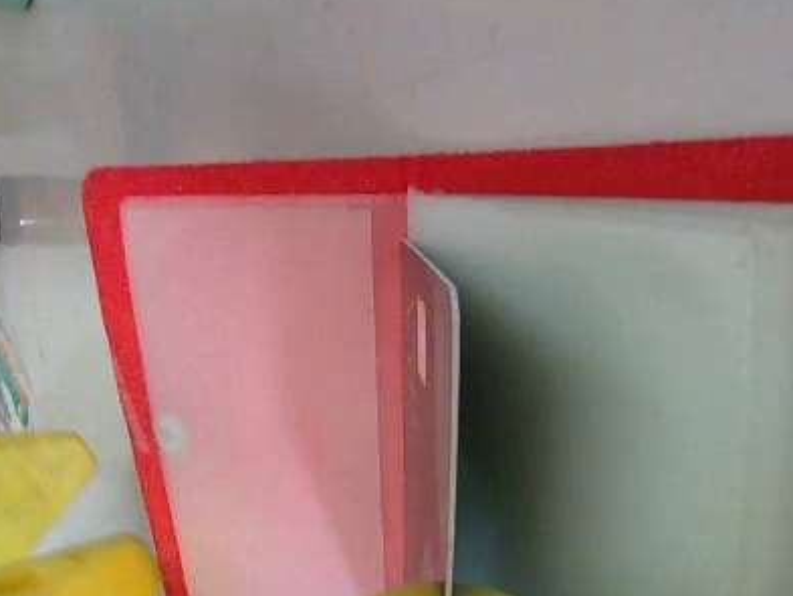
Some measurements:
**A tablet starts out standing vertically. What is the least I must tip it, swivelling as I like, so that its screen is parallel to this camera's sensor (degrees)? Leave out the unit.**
34

